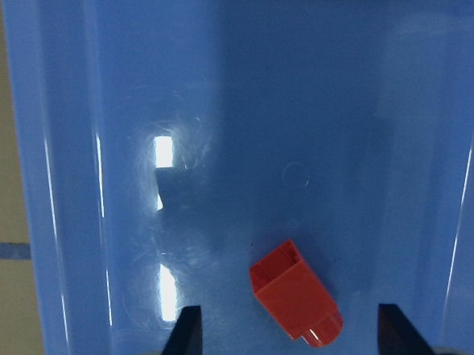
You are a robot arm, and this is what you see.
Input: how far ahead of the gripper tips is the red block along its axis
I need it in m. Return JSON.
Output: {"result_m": 0.04}
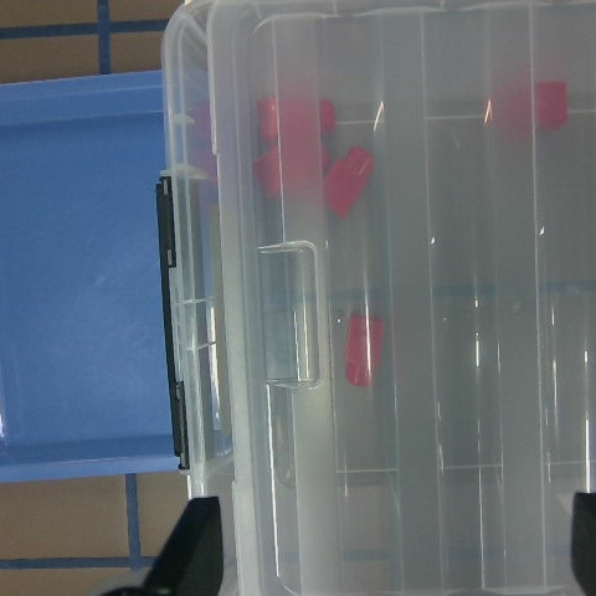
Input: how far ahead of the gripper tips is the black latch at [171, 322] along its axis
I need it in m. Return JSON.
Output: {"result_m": 0.17}
